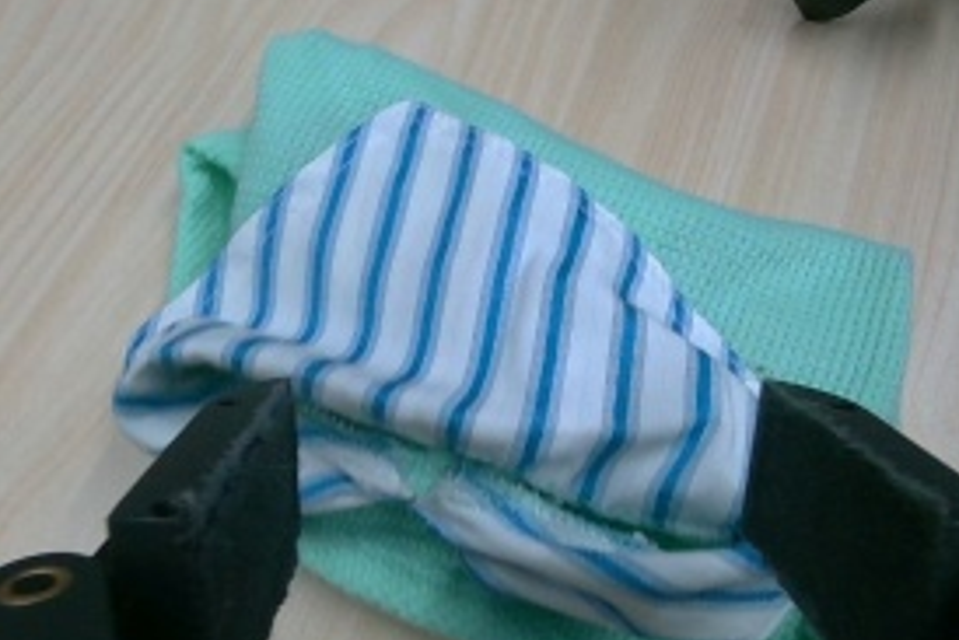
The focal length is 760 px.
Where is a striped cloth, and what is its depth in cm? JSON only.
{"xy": [523, 389], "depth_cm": 13.9}
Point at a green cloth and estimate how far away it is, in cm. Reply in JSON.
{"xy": [799, 288], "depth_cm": 18.2}
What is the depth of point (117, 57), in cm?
21.8
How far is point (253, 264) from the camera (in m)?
0.163
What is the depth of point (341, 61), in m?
0.184
